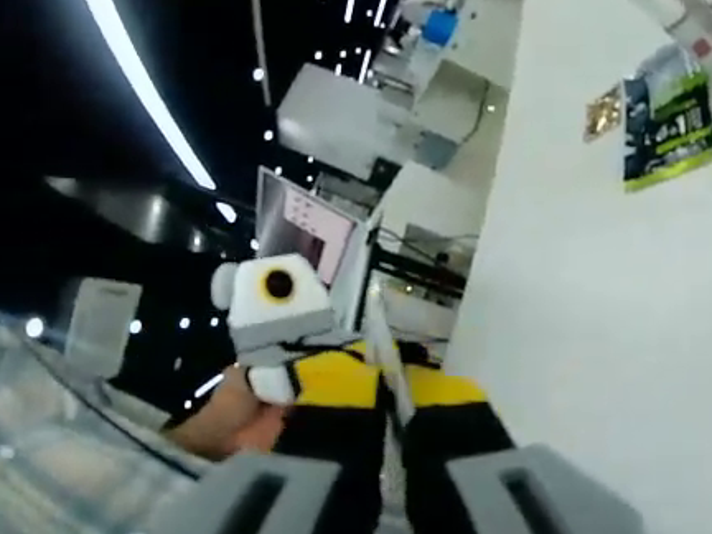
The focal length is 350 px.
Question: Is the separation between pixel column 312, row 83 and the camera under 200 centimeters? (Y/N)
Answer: N

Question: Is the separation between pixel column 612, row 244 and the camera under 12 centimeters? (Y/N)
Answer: N

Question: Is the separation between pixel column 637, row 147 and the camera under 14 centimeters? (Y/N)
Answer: N

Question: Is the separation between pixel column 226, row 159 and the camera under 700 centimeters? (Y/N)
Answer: Y

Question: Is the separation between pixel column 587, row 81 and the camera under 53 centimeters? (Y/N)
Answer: Y

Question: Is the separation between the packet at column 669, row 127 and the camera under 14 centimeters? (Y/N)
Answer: N

